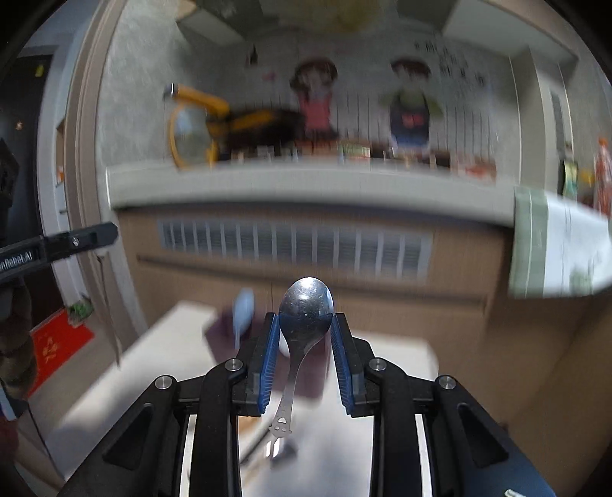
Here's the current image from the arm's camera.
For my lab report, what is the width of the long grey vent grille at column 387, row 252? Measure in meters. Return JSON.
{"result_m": 0.072}
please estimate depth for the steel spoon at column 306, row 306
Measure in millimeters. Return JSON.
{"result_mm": 125}
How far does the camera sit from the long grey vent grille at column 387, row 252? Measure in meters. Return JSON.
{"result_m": 0.376}
